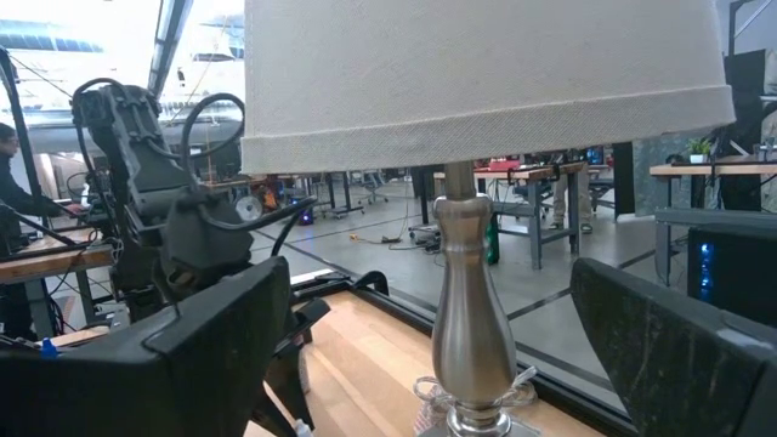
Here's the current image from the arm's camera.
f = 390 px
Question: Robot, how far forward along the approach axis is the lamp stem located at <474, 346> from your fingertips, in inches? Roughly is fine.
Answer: 5 in from the fingertips.

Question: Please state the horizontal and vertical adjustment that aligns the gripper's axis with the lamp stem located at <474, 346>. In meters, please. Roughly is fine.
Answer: The in-plane displacement from the gripper axis to the lamp stem located at <474, 346> amounts to 0.05 m right and 0.12 m down.

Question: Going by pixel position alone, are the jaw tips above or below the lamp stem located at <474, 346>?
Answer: In the photo, the jaw tips are above the lamp stem located at <474, 346>.

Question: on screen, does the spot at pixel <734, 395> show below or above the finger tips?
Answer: In the picture, the spot at pixel <734, 395> is below the finger tips.

